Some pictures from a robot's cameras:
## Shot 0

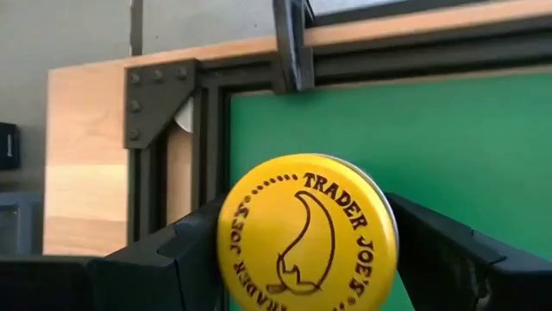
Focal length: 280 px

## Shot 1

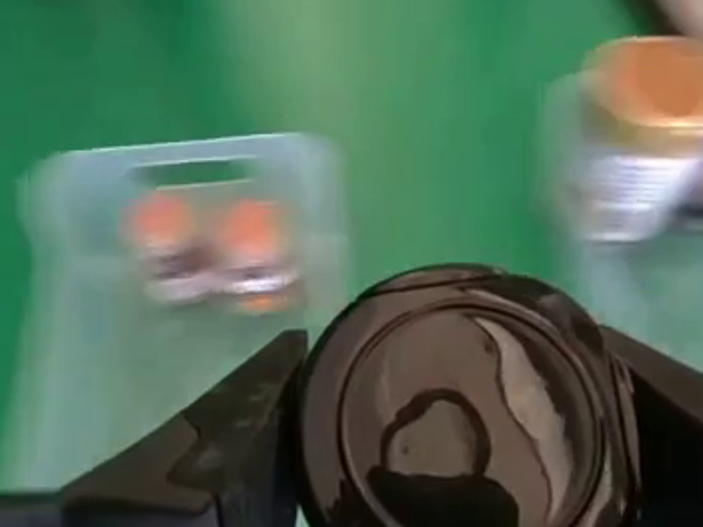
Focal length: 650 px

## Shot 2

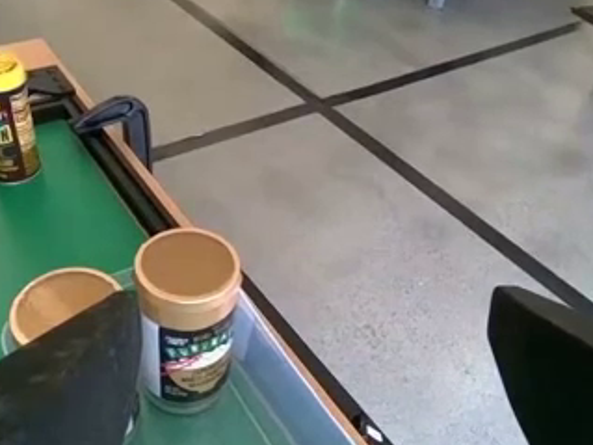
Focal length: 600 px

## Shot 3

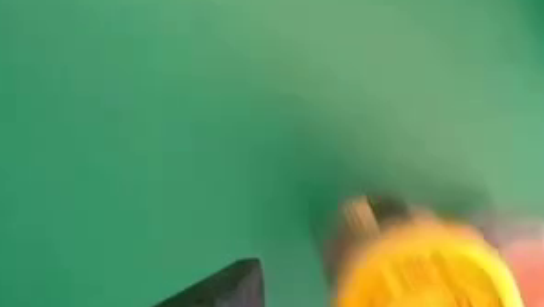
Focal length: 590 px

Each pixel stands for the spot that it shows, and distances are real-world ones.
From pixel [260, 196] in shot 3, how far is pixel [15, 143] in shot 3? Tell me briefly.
Straight line: 9.5 cm.
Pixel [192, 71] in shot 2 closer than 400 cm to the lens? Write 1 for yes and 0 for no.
1
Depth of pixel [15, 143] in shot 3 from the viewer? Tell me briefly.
25.3 cm, roughly.
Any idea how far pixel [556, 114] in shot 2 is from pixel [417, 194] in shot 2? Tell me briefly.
Somewhere around 85.3 cm.
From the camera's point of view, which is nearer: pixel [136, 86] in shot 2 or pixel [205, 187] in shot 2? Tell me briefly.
Closer: pixel [205, 187] in shot 2
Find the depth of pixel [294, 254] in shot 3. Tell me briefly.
About 25.1 cm from the camera.
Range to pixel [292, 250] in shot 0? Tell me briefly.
Roughly 6.9 cm.
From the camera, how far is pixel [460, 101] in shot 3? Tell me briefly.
Maybe 24.6 cm.
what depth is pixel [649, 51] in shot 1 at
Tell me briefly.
The depth is 30.1 cm.
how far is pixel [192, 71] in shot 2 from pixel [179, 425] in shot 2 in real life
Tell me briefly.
213.8 cm
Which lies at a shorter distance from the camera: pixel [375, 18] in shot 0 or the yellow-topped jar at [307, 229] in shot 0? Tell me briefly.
The yellow-topped jar at [307, 229] in shot 0 is closest.
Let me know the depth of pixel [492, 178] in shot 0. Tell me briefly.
That's 14.8 cm.
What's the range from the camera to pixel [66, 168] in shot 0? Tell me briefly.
25.0 cm or so.
